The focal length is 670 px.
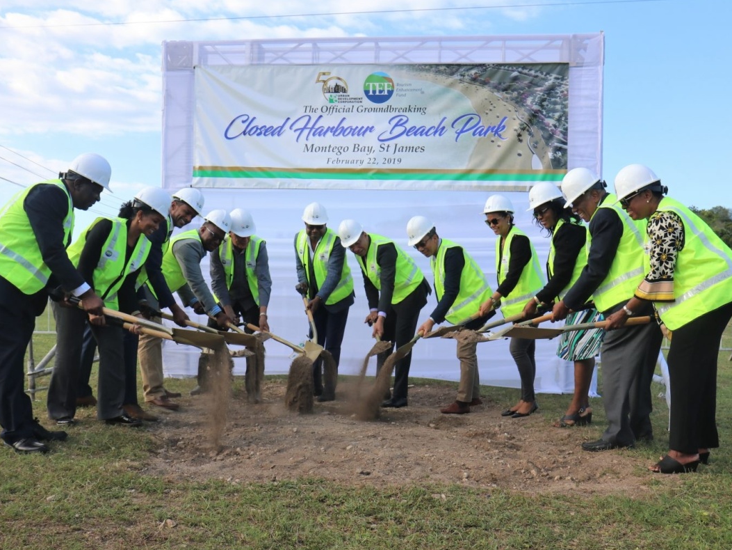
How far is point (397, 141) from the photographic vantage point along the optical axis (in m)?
8.18

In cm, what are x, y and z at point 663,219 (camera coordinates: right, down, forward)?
(180, -33, 408)

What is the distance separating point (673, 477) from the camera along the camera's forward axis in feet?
13.4

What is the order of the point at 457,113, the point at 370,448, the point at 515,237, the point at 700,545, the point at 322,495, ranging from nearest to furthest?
the point at 700,545 → the point at 322,495 → the point at 370,448 → the point at 515,237 → the point at 457,113

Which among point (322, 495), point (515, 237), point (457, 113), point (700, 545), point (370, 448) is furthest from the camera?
point (457, 113)

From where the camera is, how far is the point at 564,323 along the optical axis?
7.21 meters

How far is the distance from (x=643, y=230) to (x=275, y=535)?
10.8ft

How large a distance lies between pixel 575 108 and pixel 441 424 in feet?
13.9

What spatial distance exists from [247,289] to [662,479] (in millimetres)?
4409

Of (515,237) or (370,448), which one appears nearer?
(370,448)

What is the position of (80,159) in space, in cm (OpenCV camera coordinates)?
(-201, -81, 472)

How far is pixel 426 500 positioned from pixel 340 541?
0.70 m

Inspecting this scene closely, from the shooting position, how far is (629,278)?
4653mm

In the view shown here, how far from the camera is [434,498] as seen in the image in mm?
3587

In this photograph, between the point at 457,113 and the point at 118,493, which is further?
the point at 457,113

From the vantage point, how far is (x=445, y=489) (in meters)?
3.74

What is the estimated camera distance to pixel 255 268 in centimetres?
700

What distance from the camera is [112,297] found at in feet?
17.5

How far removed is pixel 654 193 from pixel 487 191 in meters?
3.82

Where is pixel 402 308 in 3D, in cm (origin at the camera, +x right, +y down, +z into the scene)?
(37, 33, 676)

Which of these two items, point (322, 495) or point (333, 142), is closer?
point (322, 495)

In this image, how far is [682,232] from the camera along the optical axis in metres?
4.06

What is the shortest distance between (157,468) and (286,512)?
1270mm
